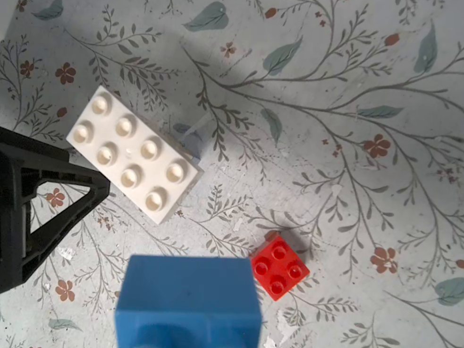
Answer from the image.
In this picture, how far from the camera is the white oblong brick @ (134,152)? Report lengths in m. 0.153 meters.
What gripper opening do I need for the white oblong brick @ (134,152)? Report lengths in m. 0.032 meters.
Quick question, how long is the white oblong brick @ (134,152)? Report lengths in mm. 64 millimeters.
